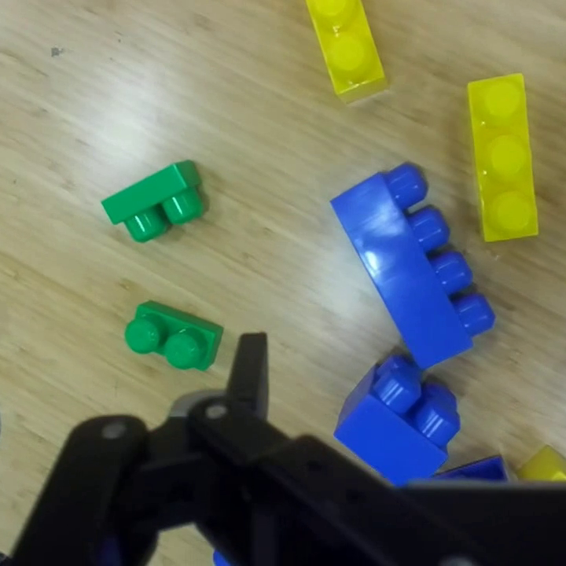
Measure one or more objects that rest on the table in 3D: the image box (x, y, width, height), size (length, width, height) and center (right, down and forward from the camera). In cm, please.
yellow toy brick: [468, 74, 70, 168]; [8.9, 3.1, 5.8]; [13.1, -7.4, 34.2] cm
green toy brick: [102, 160, 102, 82]; [6.8, 3.8, 2.9]; [-8.4, -5.6, 41.5] cm

